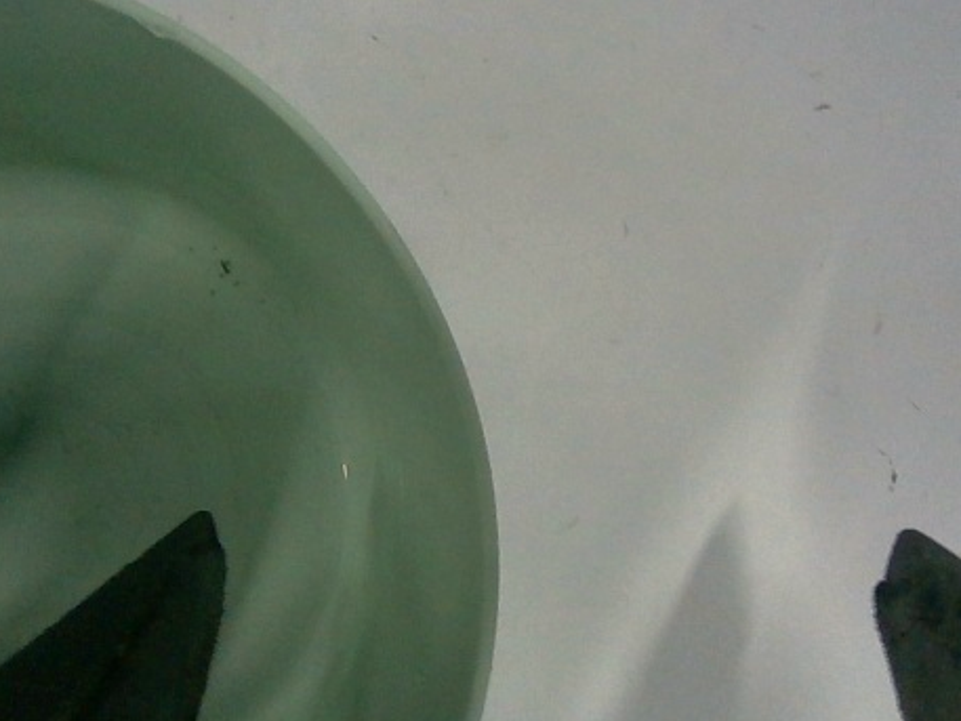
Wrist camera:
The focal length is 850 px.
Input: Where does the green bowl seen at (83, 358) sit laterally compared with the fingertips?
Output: Left by 6.3 centimetres
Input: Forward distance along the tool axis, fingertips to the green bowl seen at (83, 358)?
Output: 2.6 centimetres
